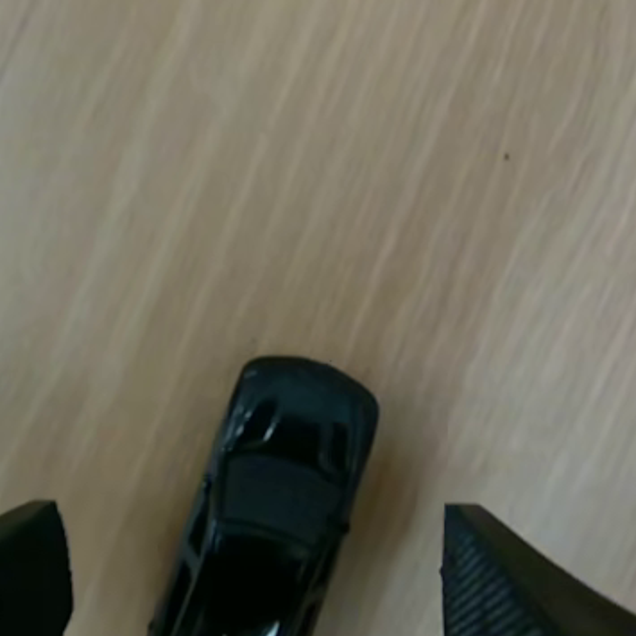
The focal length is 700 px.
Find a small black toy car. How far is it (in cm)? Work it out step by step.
Pixel: (262, 550)
Edges: (188, 527), (330, 575)
Span in pixels = sqrt((330 - 188)^2 + (575 - 527)^2) = 150 px
Physical span ≈ 2.7 cm
Distance from the camera = focal length * physical span / span in pixels = 700 * 2.7 / 150 = 12.6 cm
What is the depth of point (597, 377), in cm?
14.5
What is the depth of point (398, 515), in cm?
14.3
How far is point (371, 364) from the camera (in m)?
0.142
